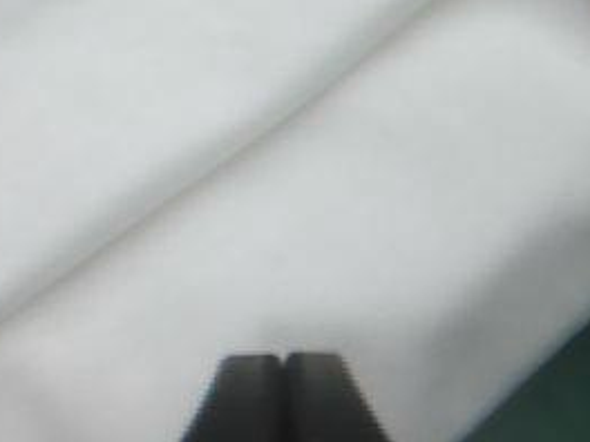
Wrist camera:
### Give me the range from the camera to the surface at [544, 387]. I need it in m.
0.261 m.

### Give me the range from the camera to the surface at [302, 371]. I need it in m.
0.111 m.

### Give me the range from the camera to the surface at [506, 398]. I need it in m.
0.255 m.

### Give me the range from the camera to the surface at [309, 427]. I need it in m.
0.099 m.

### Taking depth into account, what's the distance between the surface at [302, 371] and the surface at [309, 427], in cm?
1.3 cm.

